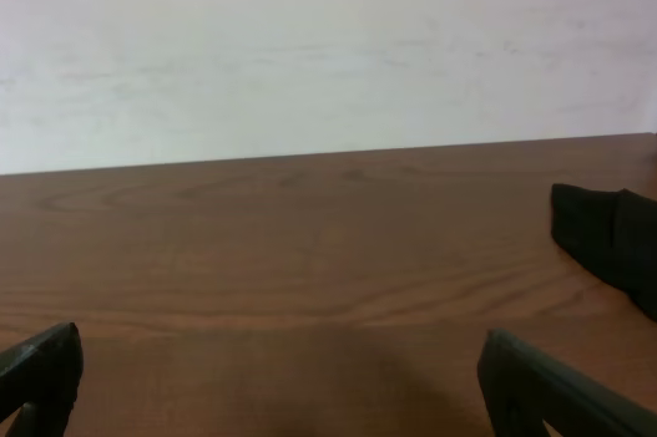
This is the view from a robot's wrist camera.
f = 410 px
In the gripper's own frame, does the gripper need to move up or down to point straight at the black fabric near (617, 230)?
down
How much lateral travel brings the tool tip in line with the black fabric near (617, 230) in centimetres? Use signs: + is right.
+32.8
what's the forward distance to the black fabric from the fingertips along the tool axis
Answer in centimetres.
28.0
